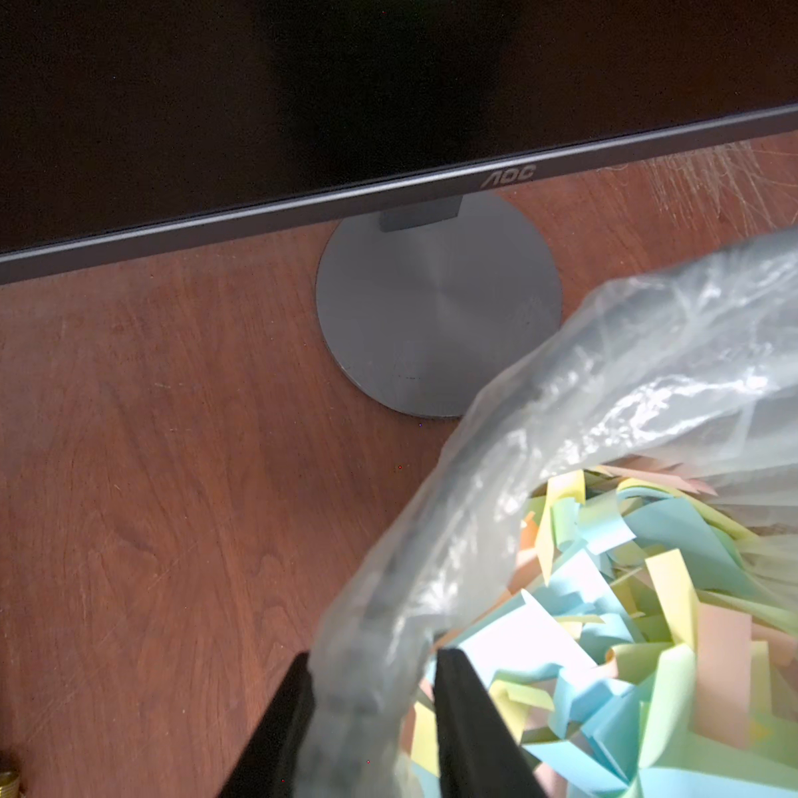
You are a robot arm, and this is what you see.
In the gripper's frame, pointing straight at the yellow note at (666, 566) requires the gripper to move down.
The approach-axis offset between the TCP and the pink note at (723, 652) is 48 mm.
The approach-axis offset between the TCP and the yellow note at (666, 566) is 65 mm.
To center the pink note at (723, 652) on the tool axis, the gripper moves 127 mm to the right and 66 mm down.
